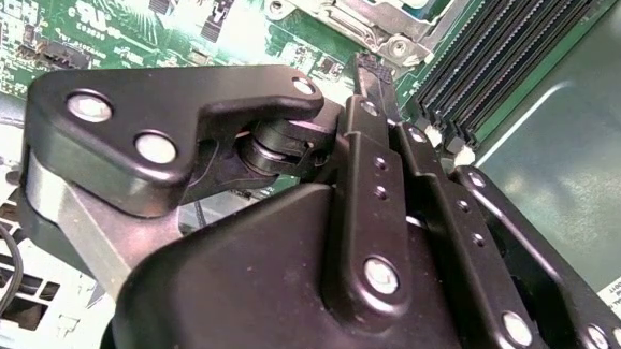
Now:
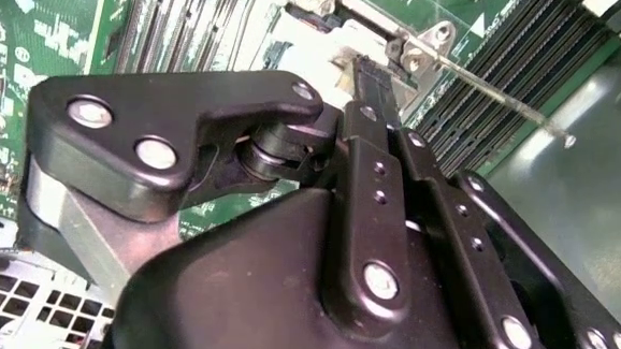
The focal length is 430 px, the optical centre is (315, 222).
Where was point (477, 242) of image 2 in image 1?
on the gripper
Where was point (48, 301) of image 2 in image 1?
hidden
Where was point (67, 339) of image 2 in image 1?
hidden
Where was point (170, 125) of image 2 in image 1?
on the gripper
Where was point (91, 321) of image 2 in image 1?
hidden
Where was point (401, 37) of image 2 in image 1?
out of view
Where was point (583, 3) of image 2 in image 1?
out of view
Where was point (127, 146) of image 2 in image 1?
on the gripper
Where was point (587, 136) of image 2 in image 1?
out of view
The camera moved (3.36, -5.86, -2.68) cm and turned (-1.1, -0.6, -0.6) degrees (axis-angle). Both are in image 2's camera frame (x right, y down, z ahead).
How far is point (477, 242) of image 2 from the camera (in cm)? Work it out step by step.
Match in image 1: it moves with the camera, so can't triangulate
Estimated depth ≈ 8.4 cm
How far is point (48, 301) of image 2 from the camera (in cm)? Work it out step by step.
Match in image 1: hidden, so can't triangulate
Estimated depth ≈ 27.1 cm
